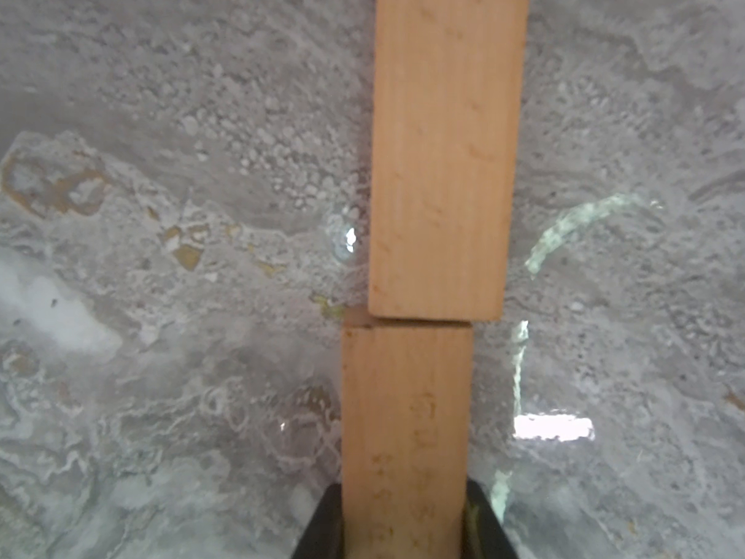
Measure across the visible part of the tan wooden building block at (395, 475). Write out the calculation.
Actual size ≈ 2.4 cm
Edge pixels: (341, 475), (467, 476)
Size in the image = √((467 - 341)² + (476 - 475)²) = 126 px
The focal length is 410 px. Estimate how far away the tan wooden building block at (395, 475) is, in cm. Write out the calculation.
Distance = focal length × actual size / size in the image = 410 × 2.4 / 126 = 7.8 cm
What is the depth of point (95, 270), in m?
0.087
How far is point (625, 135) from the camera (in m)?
0.083
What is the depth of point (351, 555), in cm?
8.3
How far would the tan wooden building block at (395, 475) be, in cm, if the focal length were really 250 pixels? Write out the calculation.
Distance = focal length × actual size / size in the image = 250 × 2.4 / 126 = 4.8 cm
